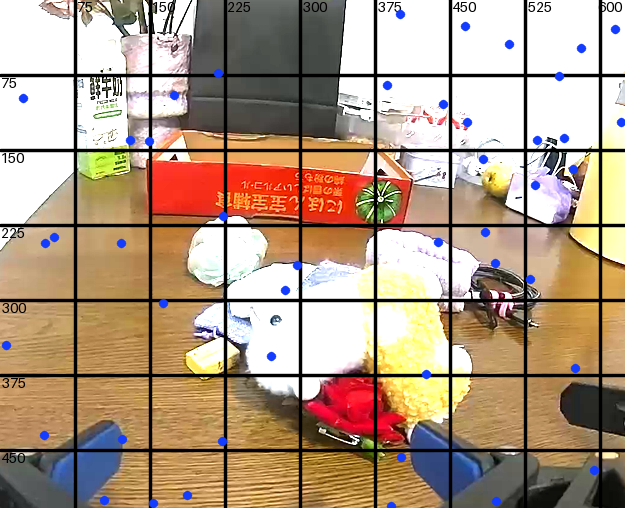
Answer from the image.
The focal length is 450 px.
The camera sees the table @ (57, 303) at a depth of 34.4cm.
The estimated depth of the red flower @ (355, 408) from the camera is 23.6cm.
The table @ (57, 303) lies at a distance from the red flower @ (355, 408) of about 27.0cm.
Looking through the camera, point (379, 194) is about 55.4cm away.
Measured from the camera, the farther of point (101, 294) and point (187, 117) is point (187, 117).
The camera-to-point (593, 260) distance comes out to 61.8cm.
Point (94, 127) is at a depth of 64.4cm.
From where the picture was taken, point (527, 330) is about 39.5cm away.
